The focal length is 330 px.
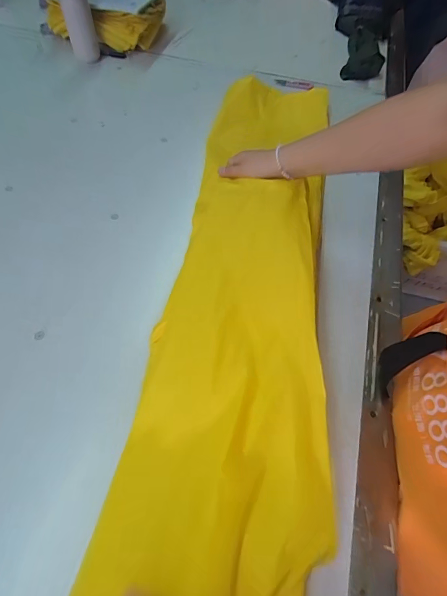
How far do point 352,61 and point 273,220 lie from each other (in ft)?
2.39

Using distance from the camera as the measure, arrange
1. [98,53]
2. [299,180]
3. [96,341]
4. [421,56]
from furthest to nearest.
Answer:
[421,56] → [98,53] → [96,341] → [299,180]

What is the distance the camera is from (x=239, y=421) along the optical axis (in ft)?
1.15

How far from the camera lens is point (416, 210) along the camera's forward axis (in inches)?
44.94

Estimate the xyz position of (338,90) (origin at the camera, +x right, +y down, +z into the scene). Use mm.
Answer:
(301, -545, 865)

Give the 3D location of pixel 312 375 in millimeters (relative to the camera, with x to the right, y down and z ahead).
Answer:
(97, 85, 375)

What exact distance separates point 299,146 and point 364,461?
0.41 metres

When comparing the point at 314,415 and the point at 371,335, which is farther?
the point at 371,335

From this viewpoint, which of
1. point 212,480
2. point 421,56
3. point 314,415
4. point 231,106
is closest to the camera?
point 212,480

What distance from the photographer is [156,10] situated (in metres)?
0.82

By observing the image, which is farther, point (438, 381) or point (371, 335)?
point (371, 335)

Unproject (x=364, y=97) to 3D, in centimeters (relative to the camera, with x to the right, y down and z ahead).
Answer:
(36.8, -52.9, 87.2)

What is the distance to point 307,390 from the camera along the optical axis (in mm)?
367

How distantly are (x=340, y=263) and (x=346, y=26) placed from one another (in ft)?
2.92

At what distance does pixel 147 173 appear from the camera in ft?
2.78

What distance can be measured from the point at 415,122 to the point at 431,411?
0.30 meters

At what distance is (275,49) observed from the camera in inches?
41.93

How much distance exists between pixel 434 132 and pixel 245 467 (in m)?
0.38

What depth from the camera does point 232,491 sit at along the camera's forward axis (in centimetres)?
31.7

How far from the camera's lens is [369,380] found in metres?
0.47

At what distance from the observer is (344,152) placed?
411 millimetres

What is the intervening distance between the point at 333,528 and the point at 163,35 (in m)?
1.20

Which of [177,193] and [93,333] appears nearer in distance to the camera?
[93,333]
